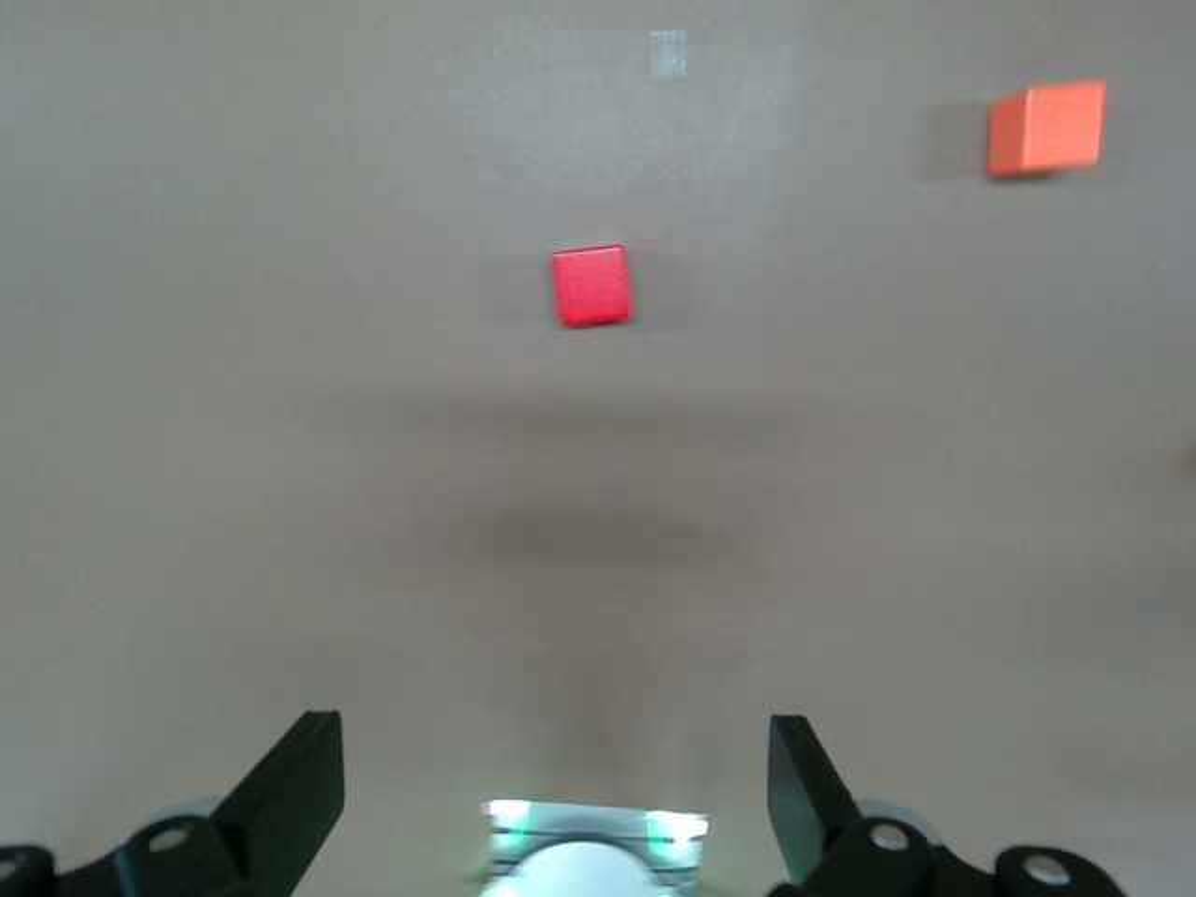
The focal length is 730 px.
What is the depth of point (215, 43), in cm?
49.4
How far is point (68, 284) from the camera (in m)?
0.543
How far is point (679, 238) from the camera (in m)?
0.531
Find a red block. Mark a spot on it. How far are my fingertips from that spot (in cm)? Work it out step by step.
Where the fingertips would meet: at (558, 730), depth ≈ 16.4 cm
Red block: at (591, 275), depth ≈ 49.5 cm
Ahead = object depth - fingertip depth = 49.5 - 16.4 = 33.1 cm
Right of the fingertips ≈ 0.2 cm
Down from the fingertips ≈ -18.6 cm
Total distance = √(ahead² + right² + down²) = √(33.1² + 0.2² + (-18.6)²) = 38.0 cm
